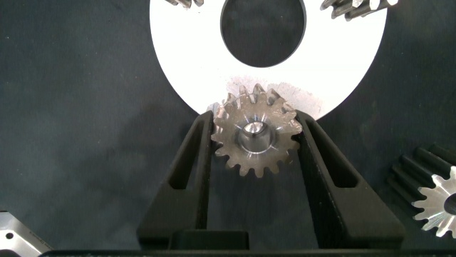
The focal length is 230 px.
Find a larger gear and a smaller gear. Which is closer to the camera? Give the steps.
Larger gear: pixel (257, 125), depth ~ 10.4 cm
Smaller gear: pixel (439, 213), depth ~ 13.5 cm
Compare the depths: 10.4 < 13.5
Answer: larger gear
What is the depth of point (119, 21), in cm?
14.9
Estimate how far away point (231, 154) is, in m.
0.107
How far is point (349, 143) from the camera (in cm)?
15.8
